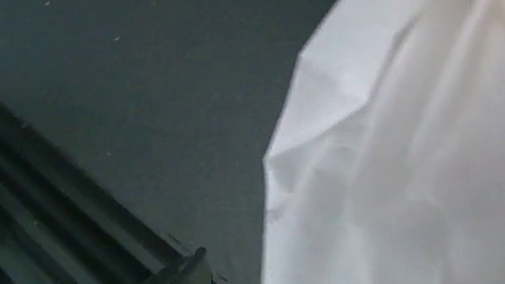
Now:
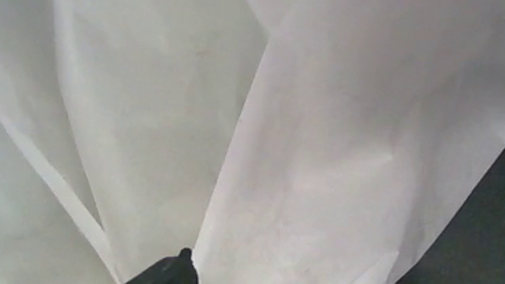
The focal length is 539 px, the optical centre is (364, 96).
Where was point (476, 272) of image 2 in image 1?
out of view
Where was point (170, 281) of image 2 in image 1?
on the gripper
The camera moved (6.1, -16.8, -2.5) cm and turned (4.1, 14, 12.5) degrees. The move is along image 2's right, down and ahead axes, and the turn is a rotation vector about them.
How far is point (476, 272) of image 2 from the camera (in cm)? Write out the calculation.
Same point in image 1: out of view, so can't triangulate
Estimated depth ≈ 17.4 cm
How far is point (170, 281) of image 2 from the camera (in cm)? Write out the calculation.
Same point in image 1: it moves with the camera, so can't triangulate
Estimated depth ≈ 8.3 cm
